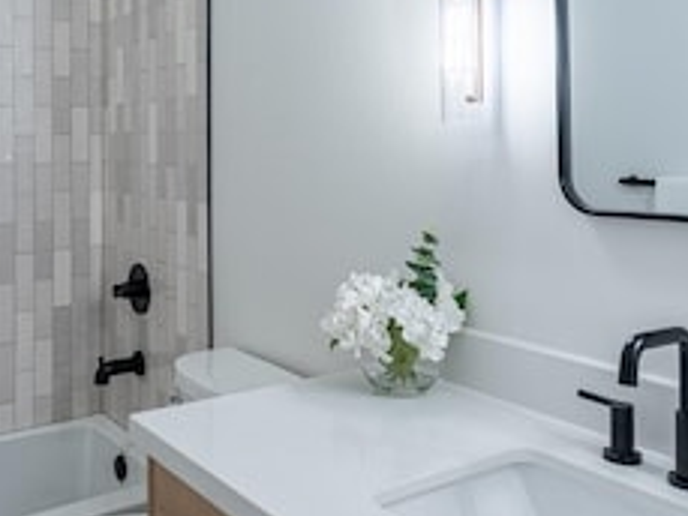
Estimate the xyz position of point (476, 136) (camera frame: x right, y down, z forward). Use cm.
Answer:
(22, -22, 148)

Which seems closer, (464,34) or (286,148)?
(464,34)

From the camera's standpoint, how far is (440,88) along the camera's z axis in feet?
5.03

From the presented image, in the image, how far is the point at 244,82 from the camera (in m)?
2.08

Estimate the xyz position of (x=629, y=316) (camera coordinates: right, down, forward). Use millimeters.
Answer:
(402, 73, 1294)

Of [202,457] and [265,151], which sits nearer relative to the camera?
[202,457]

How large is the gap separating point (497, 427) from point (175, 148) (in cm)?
136

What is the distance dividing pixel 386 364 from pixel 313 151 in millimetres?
573

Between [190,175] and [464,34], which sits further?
[190,175]

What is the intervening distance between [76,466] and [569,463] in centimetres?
205

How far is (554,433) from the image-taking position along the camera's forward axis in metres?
1.37

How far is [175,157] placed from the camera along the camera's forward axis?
7.88 ft

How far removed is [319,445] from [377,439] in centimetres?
9

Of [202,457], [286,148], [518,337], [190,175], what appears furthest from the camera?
[190,175]

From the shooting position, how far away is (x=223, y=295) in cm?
225

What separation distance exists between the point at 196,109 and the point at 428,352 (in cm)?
113

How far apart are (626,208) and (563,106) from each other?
0.18 m

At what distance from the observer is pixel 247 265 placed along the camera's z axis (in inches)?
84.2

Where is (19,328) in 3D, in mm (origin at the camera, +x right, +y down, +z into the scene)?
(-1068, 220, 2751)

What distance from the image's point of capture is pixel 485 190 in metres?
1.48

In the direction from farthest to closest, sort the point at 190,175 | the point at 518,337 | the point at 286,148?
the point at 190,175 → the point at 286,148 → the point at 518,337

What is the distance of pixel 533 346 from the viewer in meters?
1.43

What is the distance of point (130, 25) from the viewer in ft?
8.52
